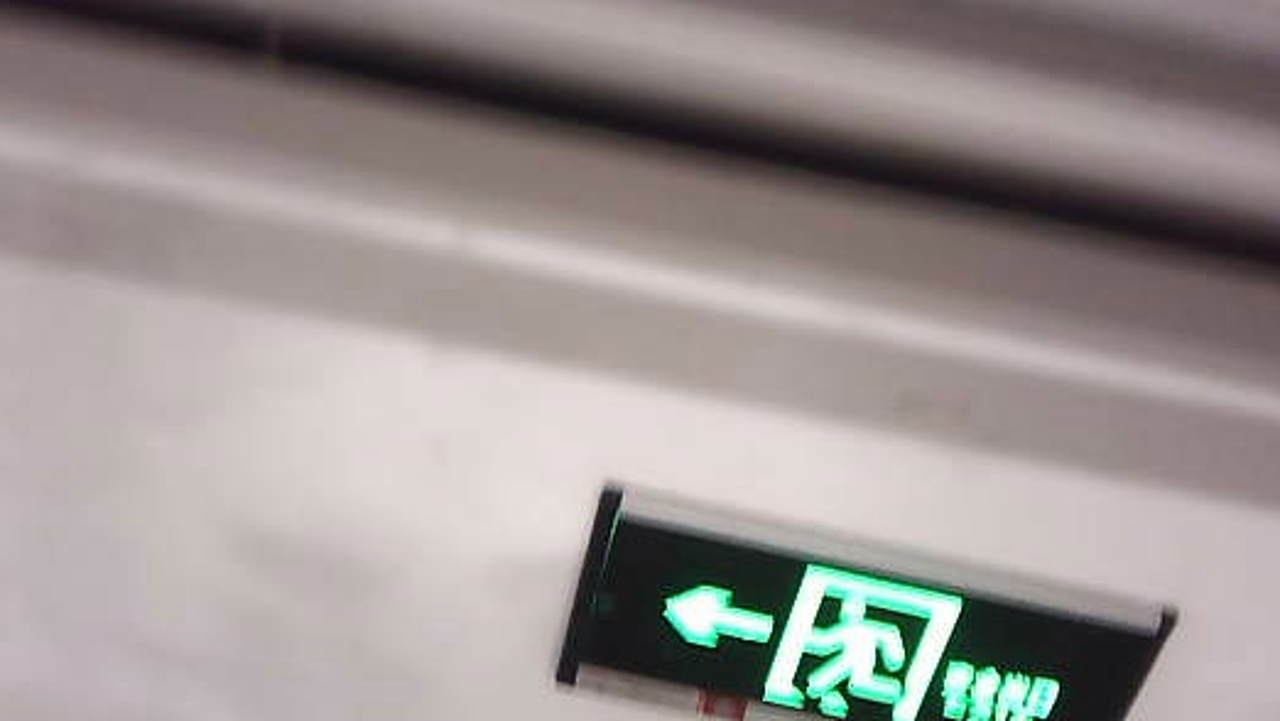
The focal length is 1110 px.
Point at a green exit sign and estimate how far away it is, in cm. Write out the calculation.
Location: (1001, 673)
Edges: (582, 583), (1128, 703)
Span in pixels = √((1128 - 582)² + (703 - 583)²) = 559 px
Actual span ≈ 30.8 cm
Distance from the camera = focal length · actual span / span in pixels = 1110 · 30.8 / 559 = 61.2 cm
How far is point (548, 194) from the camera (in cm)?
53.8
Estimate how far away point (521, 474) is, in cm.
59.9
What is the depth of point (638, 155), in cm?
52.9
